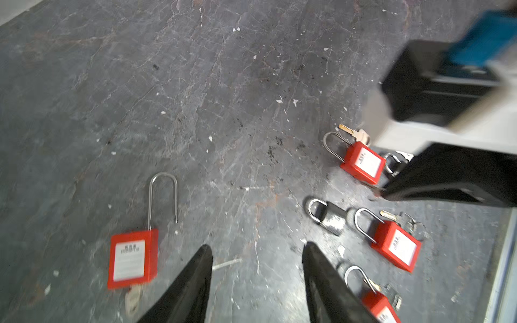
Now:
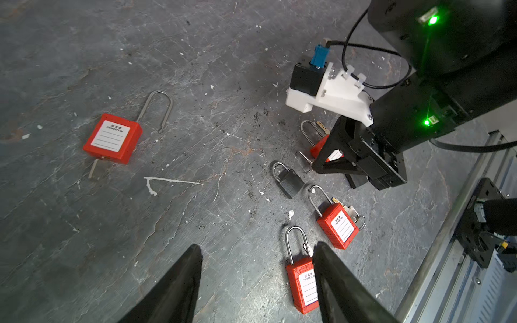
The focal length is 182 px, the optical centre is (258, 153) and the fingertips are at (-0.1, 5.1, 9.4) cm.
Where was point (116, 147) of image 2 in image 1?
[140, 270]
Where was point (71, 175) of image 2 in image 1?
[109, 309]
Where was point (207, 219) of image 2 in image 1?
[257, 295]
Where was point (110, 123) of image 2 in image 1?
[123, 245]
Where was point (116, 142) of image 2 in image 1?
[137, 265]
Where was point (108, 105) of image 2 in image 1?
[112, 215]
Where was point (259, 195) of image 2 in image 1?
[301, 244]
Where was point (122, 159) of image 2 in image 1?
[151, 278]
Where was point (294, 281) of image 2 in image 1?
out of view
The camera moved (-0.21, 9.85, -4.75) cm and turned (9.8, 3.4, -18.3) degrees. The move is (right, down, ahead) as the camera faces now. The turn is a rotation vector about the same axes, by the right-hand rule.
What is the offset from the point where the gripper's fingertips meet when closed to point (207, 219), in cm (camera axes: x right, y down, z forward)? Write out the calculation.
Match in image 1: (257, 295)
Lens distortion: small
Corrected for the turn = (257, 295) rotated by (-9.8, -3.4, 18.3) degrees = (187, 344)
Disparity in y = 344 − 219 = 125 px
Pixels from centre = 344 − 153 = 191 px
Depth = (focal length × move down − pixels from centre × move ahead) / disparity = (182 × 9.85 − 191 × (-4.75)) / 125 = (1792.7 − (-907.25)) / 125 = 2699.95 / 125 = 21.6 cm
Right of the camera ≈ -6.1 cm
Down from the camera ≈ 7.4 cm
From the fingertips = (right, down, depth) − fingertips = (-6.1, 7.4, 21.6) − (-0.1, 5.1, 9.4) = (-6.0, 2.3, 12.2) cm
Would closing now pinch that exact spot? no
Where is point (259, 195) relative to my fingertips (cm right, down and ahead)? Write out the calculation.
Match in image 1: (301, 244)
Lens distortion: small
Corrected for the turn = (301, 244) rotated by (-9.8, -3.4, 18.3) degrees = (255, 294)
Disparity in y = 294 − 195 = 99 px
Pixels from centre = 294 − 153 = 141 px
Depth = (focal length × move down − pixels from centre × move ahead) / disparity = (182 × 9.85 − 141 × (-4.75)) / 99 = (1792.7 − (-669.75)) / 99 = 2462.45 / 99 = 24.9 cm
Right of the camera ≈ 0.2 cm
Down from the camera ≈ 5.3 cm
From the fingertips = (right, down, depth) − fingertips = (0.2, 5.3, 24.9) − (-0.1, 5.1, 9.4) = (0.3, 0.2, 15.5) cm
Would closing now pinch that exact spot? no
